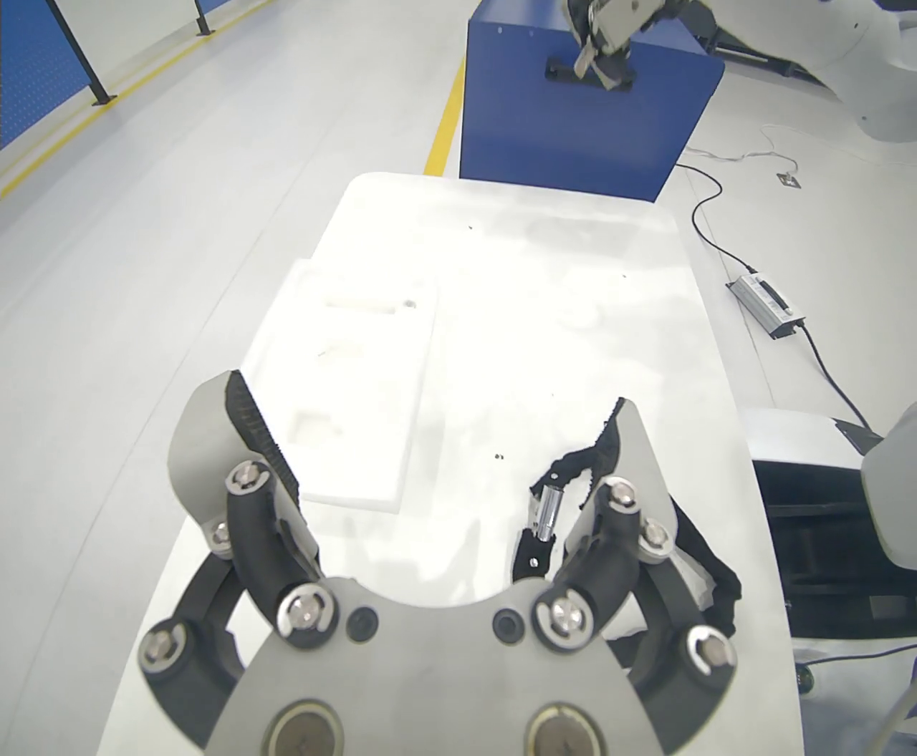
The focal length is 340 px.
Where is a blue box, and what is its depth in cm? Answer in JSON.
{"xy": [573, 122], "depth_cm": 57.8}
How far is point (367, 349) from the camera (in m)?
0.402
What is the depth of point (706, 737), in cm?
24.6
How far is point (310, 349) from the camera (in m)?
0.402
